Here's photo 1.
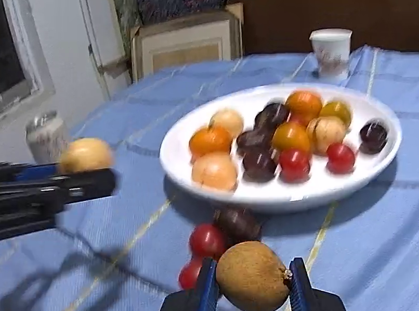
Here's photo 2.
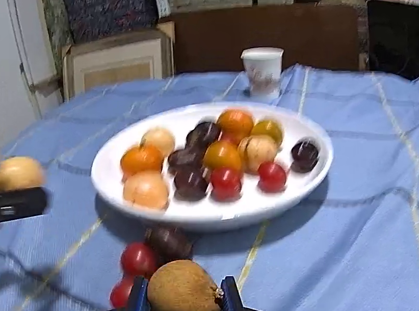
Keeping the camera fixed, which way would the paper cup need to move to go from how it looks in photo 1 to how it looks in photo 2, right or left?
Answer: Left.
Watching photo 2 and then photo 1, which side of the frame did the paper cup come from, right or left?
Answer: Left.
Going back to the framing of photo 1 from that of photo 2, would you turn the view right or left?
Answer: Left.
